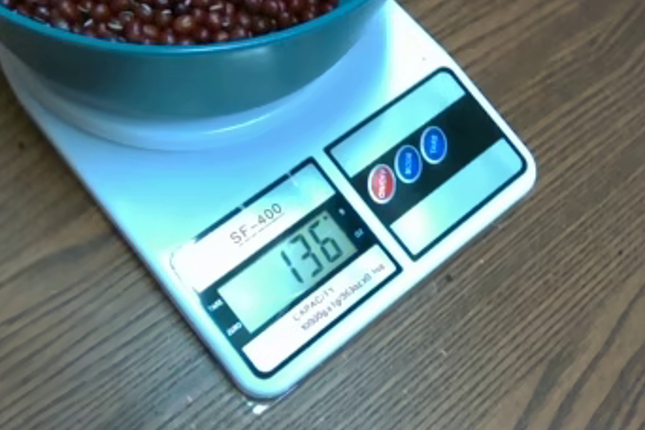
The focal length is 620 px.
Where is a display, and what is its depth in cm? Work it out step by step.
Location: (312, 251)
Endpoints: (234, 311), (342, 228)
Apparent size = sqrt((342 - 234)^2 + (311 - 228)^2) = 136 px
Real size: about 5.1 cm
Distance from the camera = focal length * real size / apparent size = 620 * 5.1 / 136 = 23.2 cm
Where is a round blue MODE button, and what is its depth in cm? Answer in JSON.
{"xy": [432, 136], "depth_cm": 24.6}
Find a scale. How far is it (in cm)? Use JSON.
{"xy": [291, 208], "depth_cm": 22.9}
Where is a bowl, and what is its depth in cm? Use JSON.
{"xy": [151, 82], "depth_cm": 16.9}
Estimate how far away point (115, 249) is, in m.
0.24
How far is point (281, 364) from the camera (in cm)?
21.5
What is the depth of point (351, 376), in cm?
23.1
